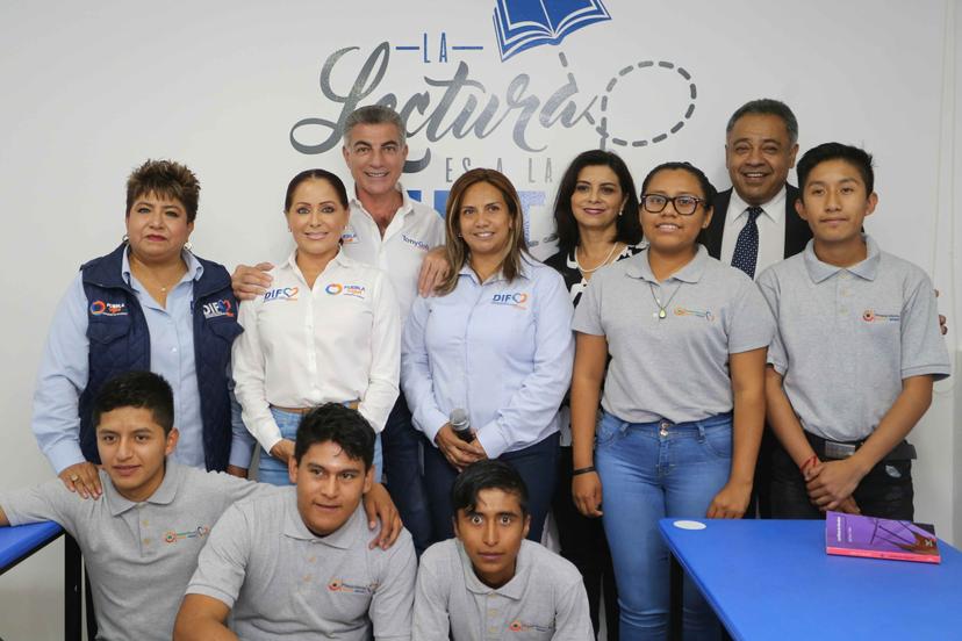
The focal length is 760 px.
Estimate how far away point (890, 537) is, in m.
1.812
